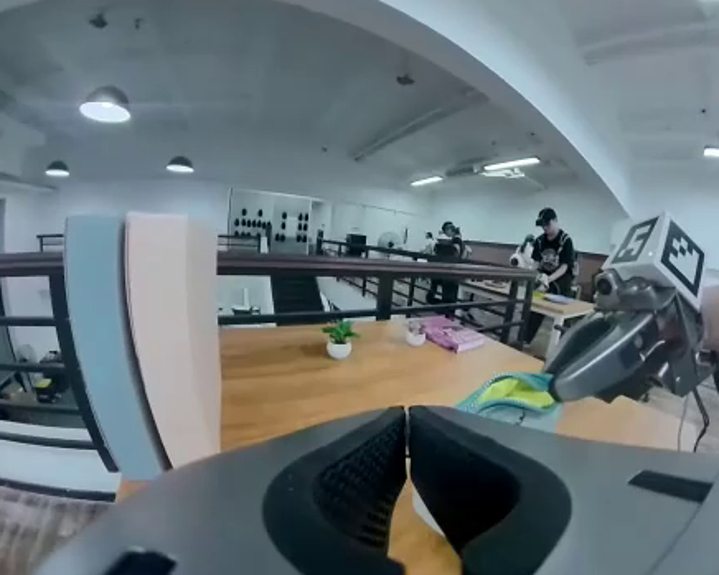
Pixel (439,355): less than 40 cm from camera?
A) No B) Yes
A)
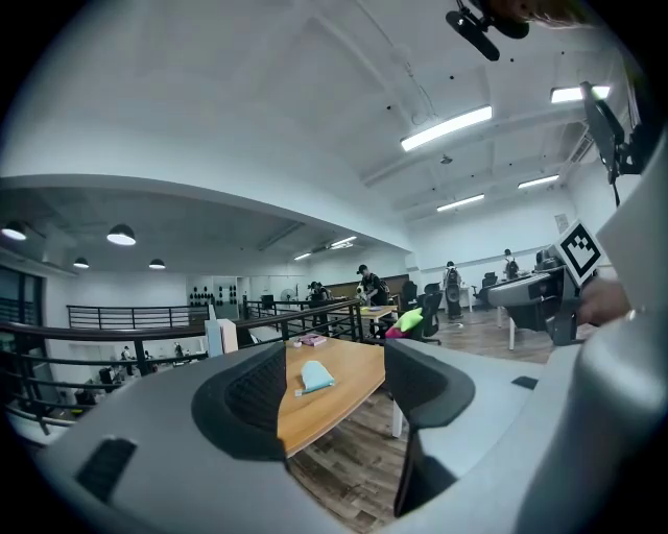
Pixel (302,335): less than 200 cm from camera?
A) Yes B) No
A)
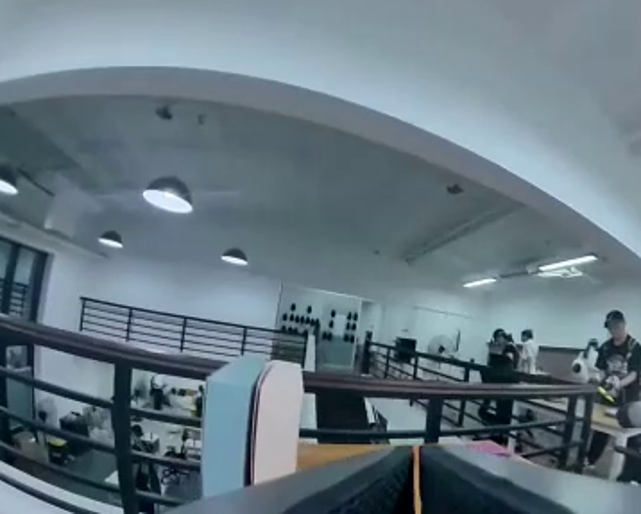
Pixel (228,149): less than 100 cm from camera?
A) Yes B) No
B)
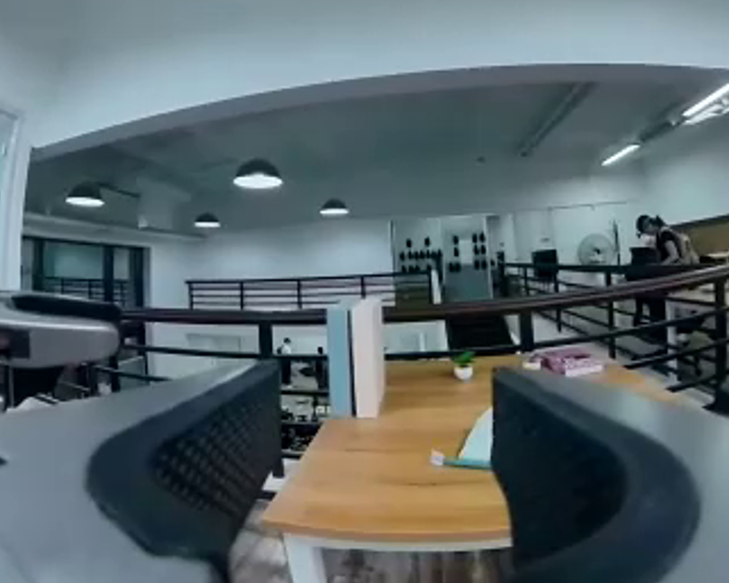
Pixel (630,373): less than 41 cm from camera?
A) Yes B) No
B)
